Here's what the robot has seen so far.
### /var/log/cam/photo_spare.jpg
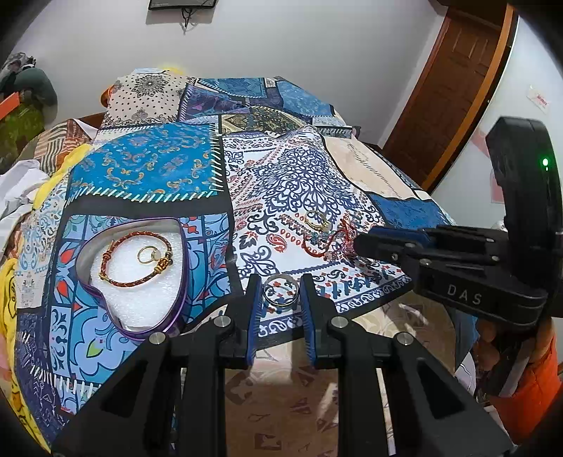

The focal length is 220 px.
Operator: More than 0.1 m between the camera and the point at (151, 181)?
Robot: Yep
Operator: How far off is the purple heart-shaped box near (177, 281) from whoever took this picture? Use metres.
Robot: 0.135
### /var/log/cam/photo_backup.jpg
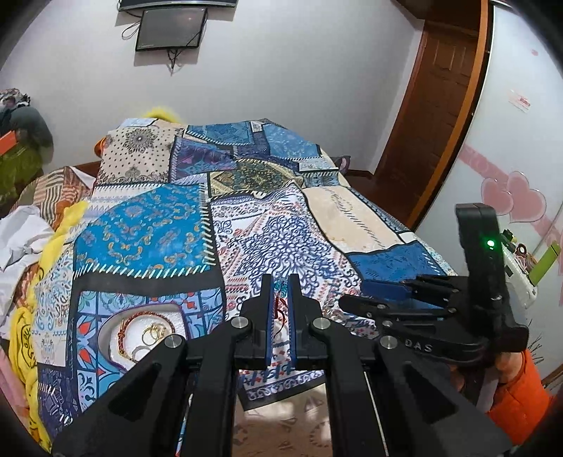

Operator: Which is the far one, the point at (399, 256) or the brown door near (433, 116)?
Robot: brown door near (433, 116)
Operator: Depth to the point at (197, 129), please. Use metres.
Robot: 0.680
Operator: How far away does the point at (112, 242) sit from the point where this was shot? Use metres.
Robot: 0.237
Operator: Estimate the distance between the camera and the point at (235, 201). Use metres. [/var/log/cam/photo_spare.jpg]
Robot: 0.237
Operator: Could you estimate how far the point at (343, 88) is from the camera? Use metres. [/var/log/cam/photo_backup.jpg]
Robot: 1.493
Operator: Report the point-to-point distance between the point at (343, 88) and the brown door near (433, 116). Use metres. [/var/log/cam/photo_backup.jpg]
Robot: 0.852
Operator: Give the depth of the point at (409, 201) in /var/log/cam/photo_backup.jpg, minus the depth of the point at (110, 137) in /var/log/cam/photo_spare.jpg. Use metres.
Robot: 1.358
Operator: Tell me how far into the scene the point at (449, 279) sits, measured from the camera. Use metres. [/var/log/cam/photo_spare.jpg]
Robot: 0.081
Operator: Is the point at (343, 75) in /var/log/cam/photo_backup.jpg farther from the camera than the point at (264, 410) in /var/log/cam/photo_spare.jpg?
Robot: Yep
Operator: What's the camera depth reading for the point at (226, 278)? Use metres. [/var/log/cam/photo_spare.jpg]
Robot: 0.142
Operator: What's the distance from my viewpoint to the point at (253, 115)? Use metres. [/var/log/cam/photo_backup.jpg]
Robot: 1.416
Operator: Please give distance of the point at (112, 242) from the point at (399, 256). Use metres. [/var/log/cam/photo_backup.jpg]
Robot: 0.436
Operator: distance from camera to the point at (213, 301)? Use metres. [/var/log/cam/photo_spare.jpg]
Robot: 0.133
